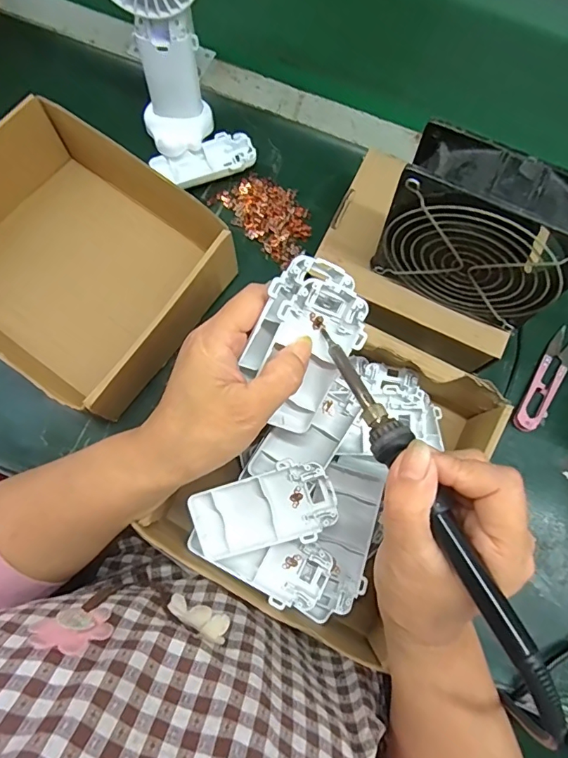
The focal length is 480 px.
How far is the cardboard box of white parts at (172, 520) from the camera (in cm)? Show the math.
Opposite edges: (388, 351), (257, 609)
True span across the line of sight ≈ 20.9 cm
Apparent span = √((388 − 257)² + (609 − 351)²) = 289 px
Depth = focal length × true span / apparent span = 480 × 20.9 / 289 = 34.7 cm
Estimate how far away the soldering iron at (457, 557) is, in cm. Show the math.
Opposite edges: (324, 331), (548, 747)
True span across the line of sight ≈ 23.2 cm
Apparent span = √((548 − 324)² + (747 − 331)²) = 472 px
Depth = focal length × true span / apparent span = 480 × 23.2 / 472 = 23.6 cm
